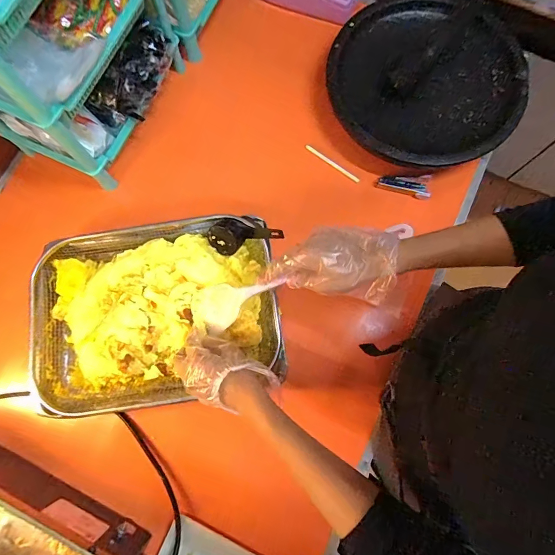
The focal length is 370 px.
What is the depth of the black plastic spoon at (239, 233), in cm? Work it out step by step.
Opposite edges: (216, 251), (281, 229)
Physical span across the view ≈ 10.5 cm
Span in pixels = √((281 - 216)² + (251 - 229)²) = 69 px
Distance = focal length × physical span / span in pixels = 370 × 10.5 / 69 = 56.3 cm
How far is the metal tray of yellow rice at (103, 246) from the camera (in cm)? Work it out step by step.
Opposite edges: (28, 343), (278, 304)
Physical span across the view ≈ 39.6 cm
Span in pixels = √((278 - 28)² + (343 - 304)²) = 253 px
Distance = focal length × physical span / span in pixels = 370 × 39.6 / 253 = 57.9 cm
